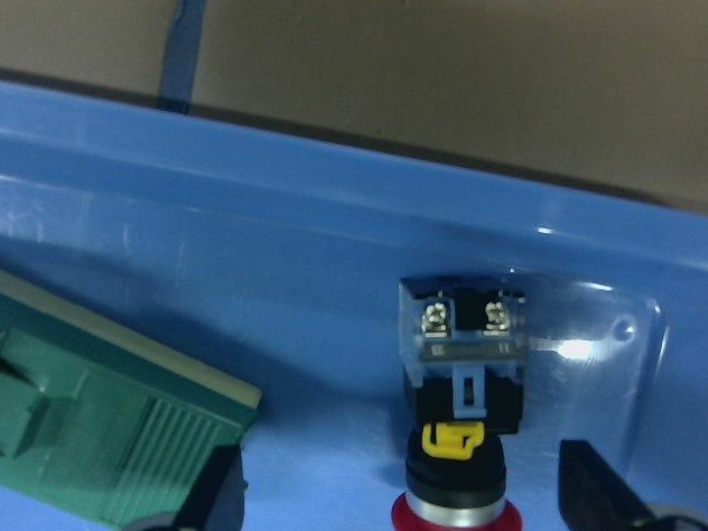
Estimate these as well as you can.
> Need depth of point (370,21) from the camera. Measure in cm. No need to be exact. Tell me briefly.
The depth of point (370,21) is 16 cm.
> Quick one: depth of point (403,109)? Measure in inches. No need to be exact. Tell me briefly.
In this image, the depth of point (403,109) is roughly 6 in.
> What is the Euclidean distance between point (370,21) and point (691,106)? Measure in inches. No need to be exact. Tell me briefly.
The segment joining point (370,21) and point (691,106) has a length of 4 in.
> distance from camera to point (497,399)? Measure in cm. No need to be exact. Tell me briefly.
The z-distance from the camera to point (497,399) is 15 cm.
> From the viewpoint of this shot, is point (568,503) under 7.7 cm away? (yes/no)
No.
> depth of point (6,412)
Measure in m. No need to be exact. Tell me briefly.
Looking through the camera, point (6,412) is about 0.15 m away.
